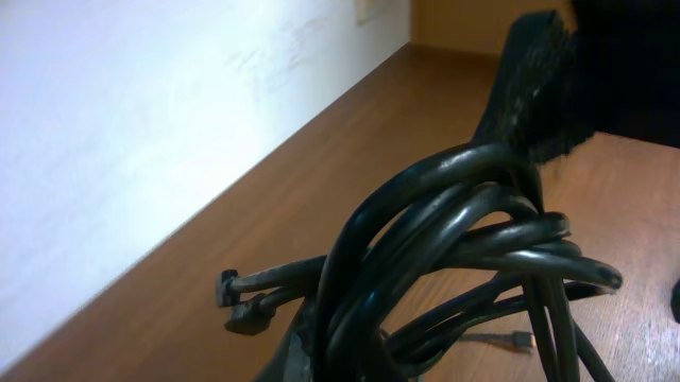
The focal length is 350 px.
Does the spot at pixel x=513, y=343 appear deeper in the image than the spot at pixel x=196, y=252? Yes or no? No
